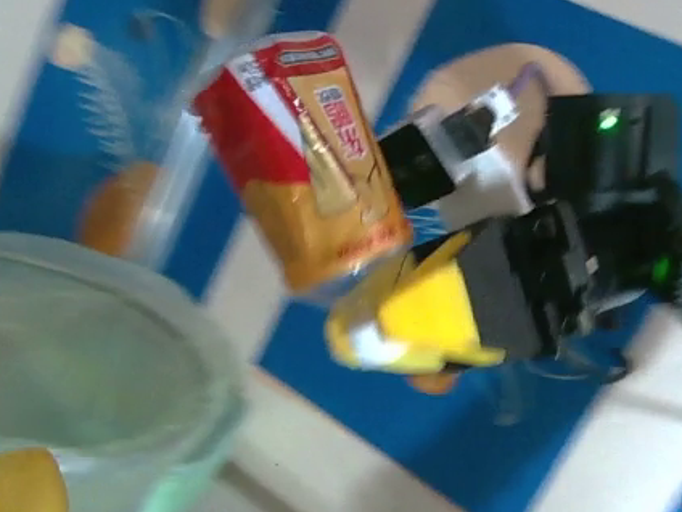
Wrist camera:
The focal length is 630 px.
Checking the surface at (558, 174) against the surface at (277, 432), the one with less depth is the surface at (558, 174).
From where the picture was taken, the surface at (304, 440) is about 0.884 m away.
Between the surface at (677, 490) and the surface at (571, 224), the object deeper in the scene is the surface at (677, 490).
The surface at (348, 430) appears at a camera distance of 0.858 m.
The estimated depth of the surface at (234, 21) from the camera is 0.863 m.
